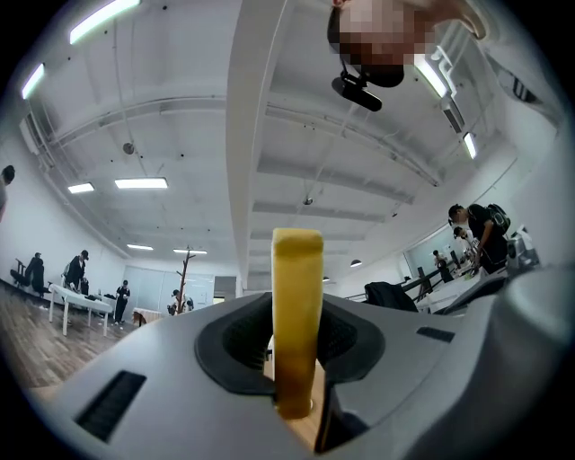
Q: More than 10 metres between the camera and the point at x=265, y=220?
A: no
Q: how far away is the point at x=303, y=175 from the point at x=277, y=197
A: 1.02 metres
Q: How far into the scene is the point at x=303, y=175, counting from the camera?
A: 2.92 metres
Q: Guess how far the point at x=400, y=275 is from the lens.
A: 5.30 metres
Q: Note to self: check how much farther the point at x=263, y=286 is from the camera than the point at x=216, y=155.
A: 4.66 metres
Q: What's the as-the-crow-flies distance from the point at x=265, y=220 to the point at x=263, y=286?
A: 4.37 metres
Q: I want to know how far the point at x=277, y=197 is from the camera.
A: 3.65 metres
